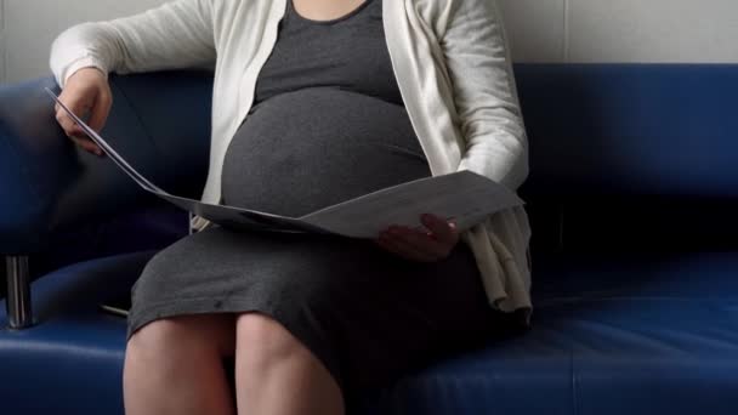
Prompt: How much distance separates the camera from the metal sofa leg at pixel (18, 293), in metres?
Response: 1.91 m

Prompt: Where along the depth axis is the spot at (493, 34), counting from the camera, in metres?
Response: 2.03 m

Prompt: Determine whether the spot at (389, 29) is positioned farther from the camera than the spot at (589, 223). Answer yes or no.
Response: no

Prompt: What's the depth to the spot at (538, 128), in metres?
Response: 2.30 m

